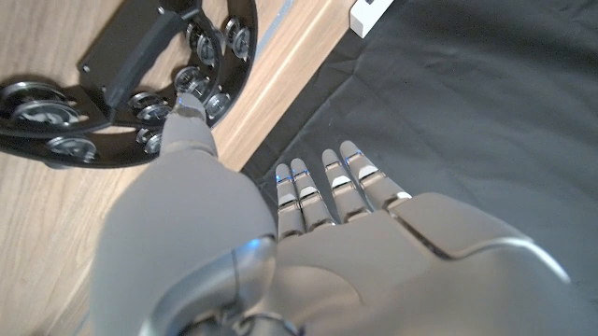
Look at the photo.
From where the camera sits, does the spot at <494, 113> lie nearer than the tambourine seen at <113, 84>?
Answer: nope
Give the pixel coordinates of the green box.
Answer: not visible
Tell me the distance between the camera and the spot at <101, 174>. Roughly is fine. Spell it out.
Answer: two hundred sixty-seven millimetres
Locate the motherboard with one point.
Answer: no motherboard in this image
